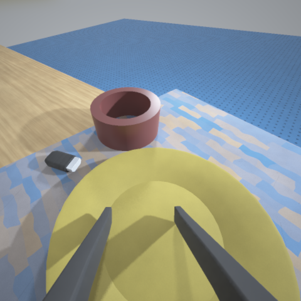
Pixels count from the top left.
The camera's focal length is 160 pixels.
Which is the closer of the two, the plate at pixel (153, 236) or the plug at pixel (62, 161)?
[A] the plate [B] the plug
A
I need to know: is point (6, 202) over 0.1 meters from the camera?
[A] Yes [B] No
A
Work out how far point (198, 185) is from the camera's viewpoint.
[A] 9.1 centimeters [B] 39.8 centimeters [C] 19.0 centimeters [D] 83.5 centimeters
C
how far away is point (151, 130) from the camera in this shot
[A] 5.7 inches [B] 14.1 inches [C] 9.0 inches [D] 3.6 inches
C
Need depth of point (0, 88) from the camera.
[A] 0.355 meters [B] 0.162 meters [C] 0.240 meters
A
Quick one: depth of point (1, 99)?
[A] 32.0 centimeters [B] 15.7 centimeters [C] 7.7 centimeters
A
